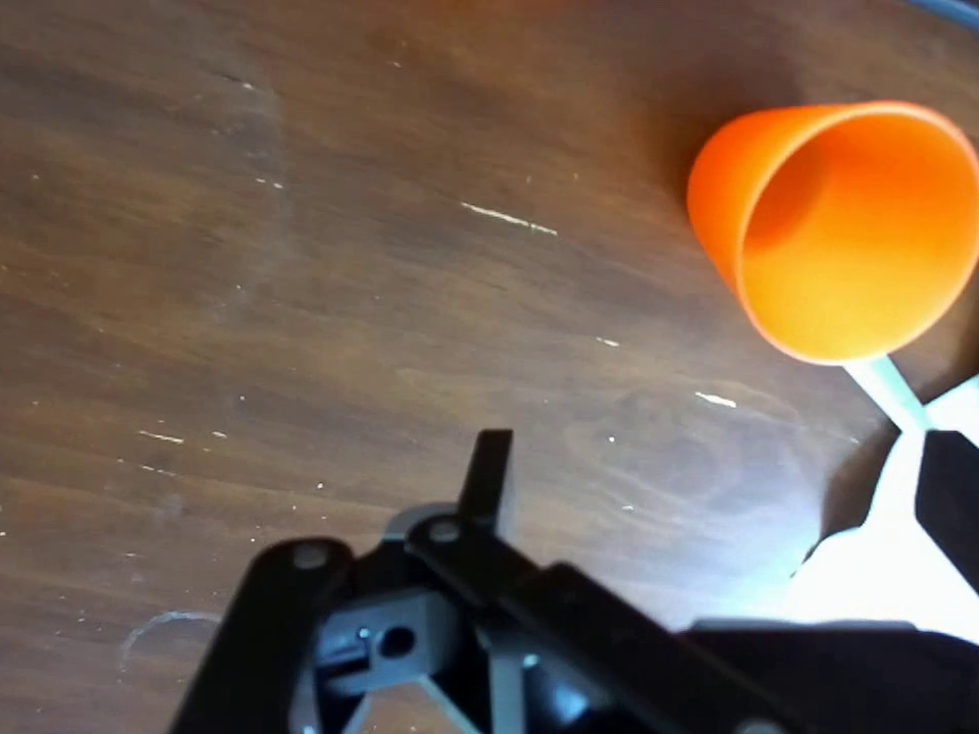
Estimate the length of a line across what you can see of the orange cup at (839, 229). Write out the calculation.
Physical size ≈ 8.4 cm
Opposite edges: (828, 104), (851, 362)
Size in the image = √((851 − 828)² + (362 − 104)²) = 259 px
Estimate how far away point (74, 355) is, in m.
0.275
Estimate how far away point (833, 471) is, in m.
0.357
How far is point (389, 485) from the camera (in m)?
0.320
